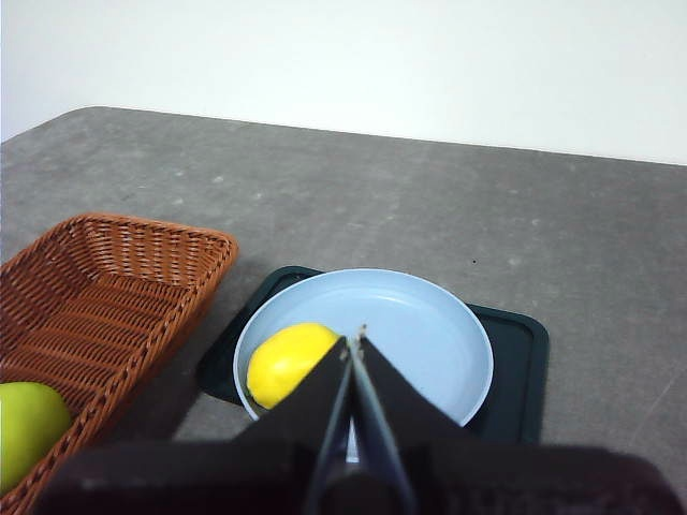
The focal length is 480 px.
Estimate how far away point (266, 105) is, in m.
0.823
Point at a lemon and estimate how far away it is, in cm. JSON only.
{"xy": [284, 358], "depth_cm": 33.7}
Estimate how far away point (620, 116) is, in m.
0.646
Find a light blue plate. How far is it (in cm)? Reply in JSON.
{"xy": [425, 332], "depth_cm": 41.7}
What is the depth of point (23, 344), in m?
0.424
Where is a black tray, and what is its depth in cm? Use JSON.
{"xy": [509, 417], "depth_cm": 35.3}
